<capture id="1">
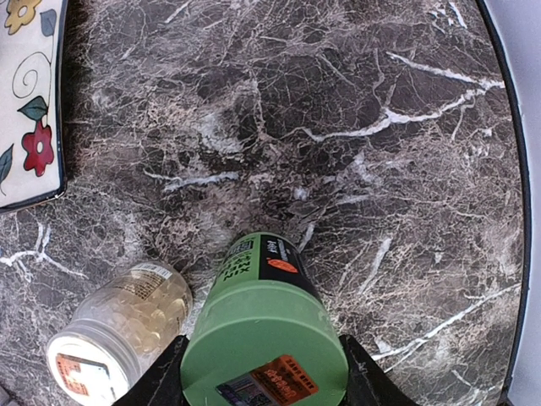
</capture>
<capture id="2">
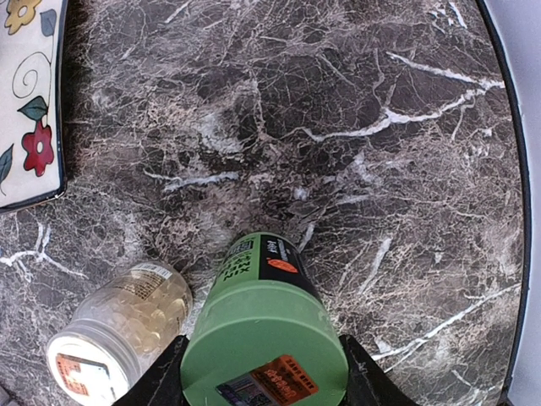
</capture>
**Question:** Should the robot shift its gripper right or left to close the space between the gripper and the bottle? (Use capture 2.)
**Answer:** left

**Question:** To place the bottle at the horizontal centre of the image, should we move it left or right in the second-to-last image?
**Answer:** right

